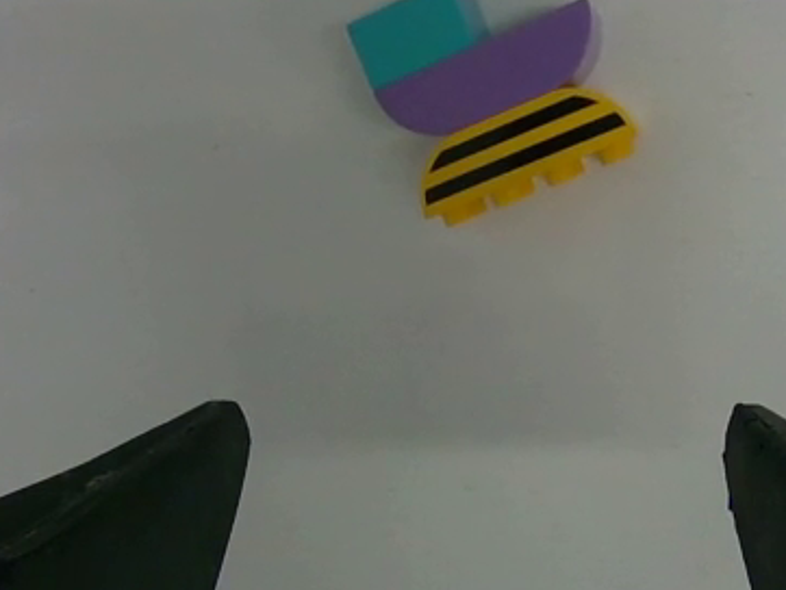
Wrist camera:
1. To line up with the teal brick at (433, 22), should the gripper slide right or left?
Left.
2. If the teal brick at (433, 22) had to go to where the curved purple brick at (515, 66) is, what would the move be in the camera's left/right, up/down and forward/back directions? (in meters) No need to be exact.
Right by 0.02 metres, then down by 0.01 metres, then back by 0.00 metres.
